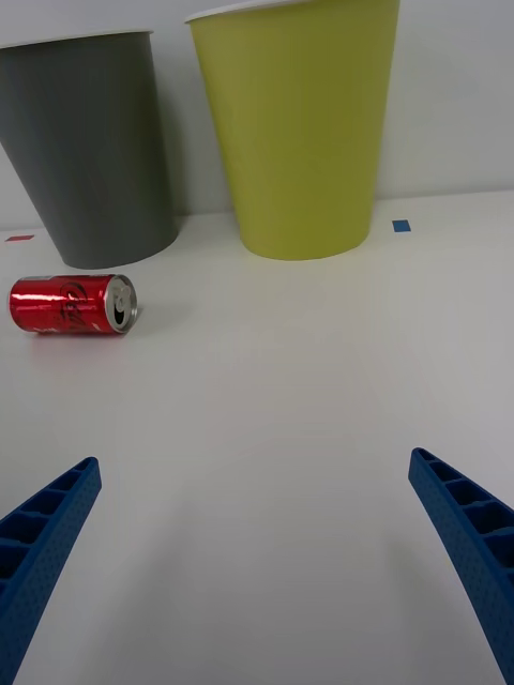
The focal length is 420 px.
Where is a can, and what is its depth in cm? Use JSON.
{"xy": [73, 304], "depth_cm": 36.1}
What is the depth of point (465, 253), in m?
0.44
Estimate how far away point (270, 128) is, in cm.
38.1
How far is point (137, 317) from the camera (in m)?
0.41
